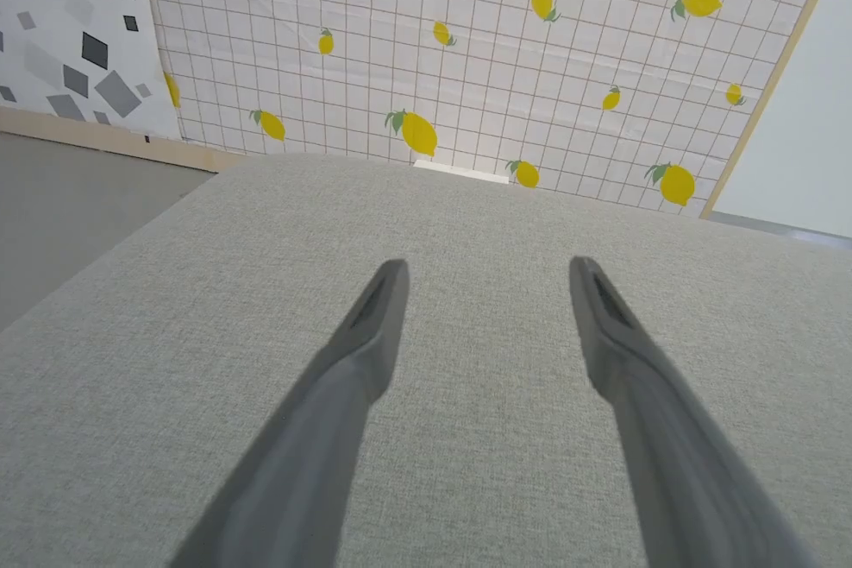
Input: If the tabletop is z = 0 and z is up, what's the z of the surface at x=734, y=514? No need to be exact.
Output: 0.13 m
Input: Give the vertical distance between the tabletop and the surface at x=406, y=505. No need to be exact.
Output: 0.00 m
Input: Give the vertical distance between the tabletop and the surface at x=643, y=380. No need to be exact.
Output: 0.13 m
